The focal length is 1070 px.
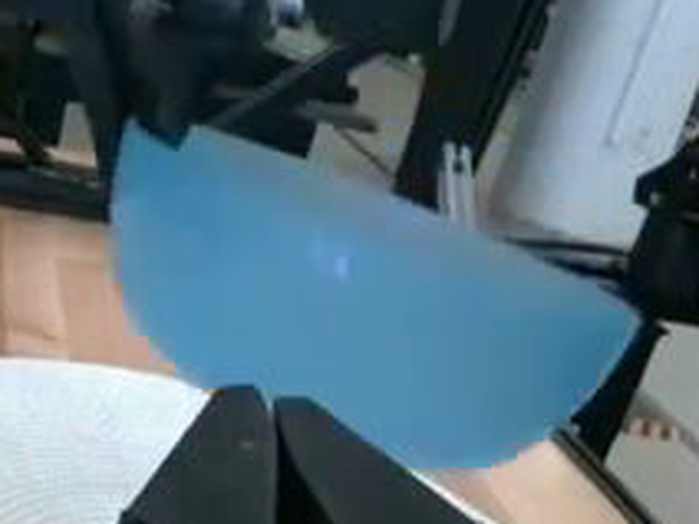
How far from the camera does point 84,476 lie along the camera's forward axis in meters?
0.349

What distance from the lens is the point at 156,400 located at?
40.5 centimetres

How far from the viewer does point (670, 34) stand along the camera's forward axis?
3450 millimetres

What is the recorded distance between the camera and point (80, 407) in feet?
1.260

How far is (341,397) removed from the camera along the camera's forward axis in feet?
0.910
